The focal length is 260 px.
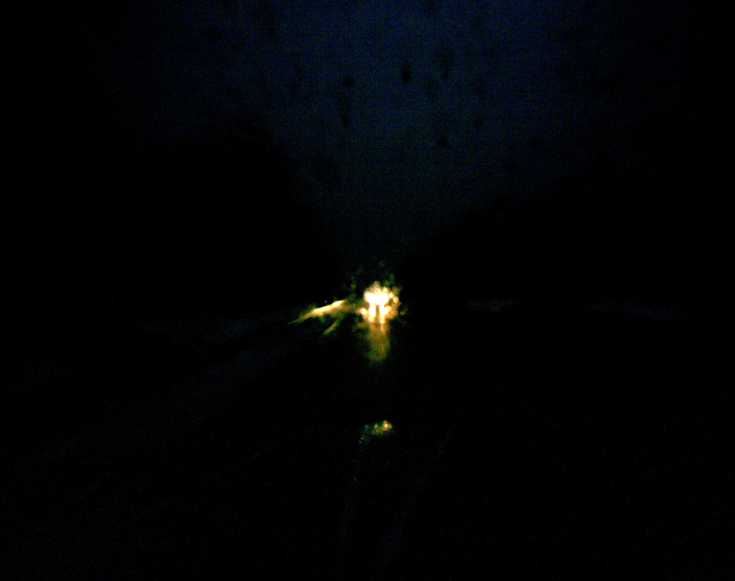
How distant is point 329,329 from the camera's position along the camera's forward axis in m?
11.6

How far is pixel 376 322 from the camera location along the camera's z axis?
47.6ft

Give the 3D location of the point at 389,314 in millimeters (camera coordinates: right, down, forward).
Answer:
(1536, 1560, 19196)

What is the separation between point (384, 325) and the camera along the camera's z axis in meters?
12.9

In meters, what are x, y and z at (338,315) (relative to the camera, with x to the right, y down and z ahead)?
(-2.01, 1.44, 16.98)

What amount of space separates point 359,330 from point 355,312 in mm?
8738

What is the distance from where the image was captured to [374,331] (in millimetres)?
11118

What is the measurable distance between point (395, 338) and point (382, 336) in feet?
2.04

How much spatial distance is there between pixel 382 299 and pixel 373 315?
46.2ft

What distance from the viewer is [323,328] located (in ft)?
36.7

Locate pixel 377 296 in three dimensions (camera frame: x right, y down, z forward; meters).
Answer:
(1.12, 0.34, 32.45)

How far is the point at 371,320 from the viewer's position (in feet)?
51.5

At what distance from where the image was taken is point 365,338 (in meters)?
9.42

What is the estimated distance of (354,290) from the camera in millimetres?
60187

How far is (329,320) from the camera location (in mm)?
13643
